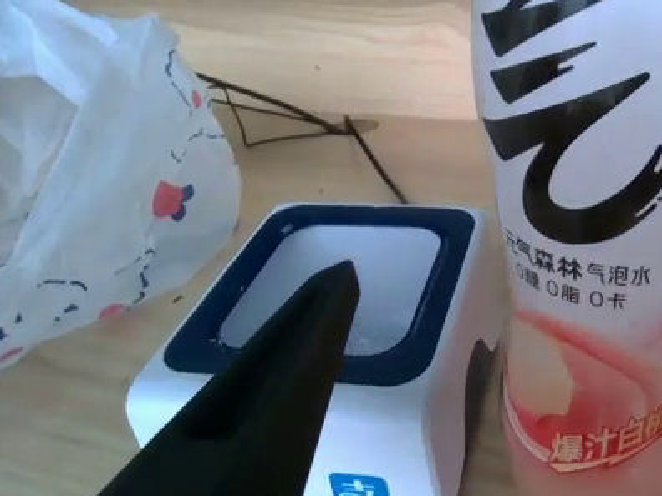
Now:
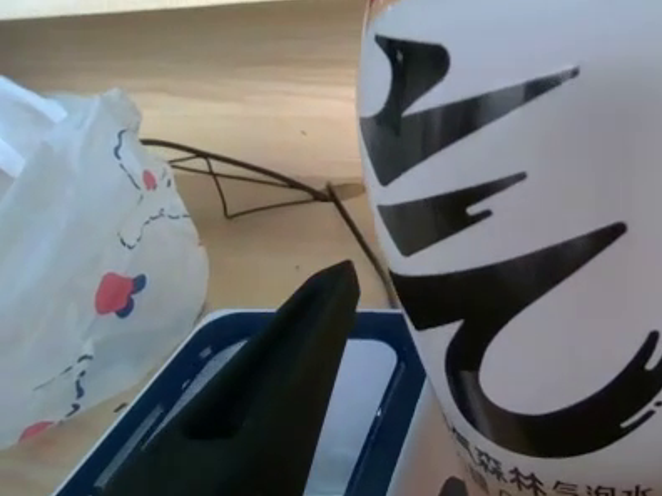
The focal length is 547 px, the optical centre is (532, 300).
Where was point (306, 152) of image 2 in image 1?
[320, 88]
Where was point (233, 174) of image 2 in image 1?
[251, 105]
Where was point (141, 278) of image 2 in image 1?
[189, 188]
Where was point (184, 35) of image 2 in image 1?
out of view
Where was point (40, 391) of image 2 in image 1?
[116, 276]
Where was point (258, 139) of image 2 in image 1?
[272, 73]
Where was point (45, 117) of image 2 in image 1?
[95, 40]
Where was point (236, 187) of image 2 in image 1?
[254, 118]
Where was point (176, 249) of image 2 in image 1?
[217, 165]
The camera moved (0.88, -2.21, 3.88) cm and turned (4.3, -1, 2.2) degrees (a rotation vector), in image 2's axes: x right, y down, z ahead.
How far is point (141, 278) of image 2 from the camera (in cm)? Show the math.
Match in image 1: (189, 188)
Lens distortion: small
Without the rotation = (189, 188) rotated by (-4.3, 1, -2.2) degrees = (203, 244)
Parallax in x = 203 - 141 = 62 px
Pixels from centre = 203 - 532 = -329 px
Depth = (focal length · move right - pixels from centre · move ahead) / parallax = (547 · 0.88 - (-329) · 3.88) / 62 = (481.36 - (-1276.52)) / 62 = 1757.88 / 62 = 28.4 cm
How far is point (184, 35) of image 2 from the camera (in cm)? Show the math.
Match in image 1: out of view, so can't triangulate
Depth ≈ 53.6 cm
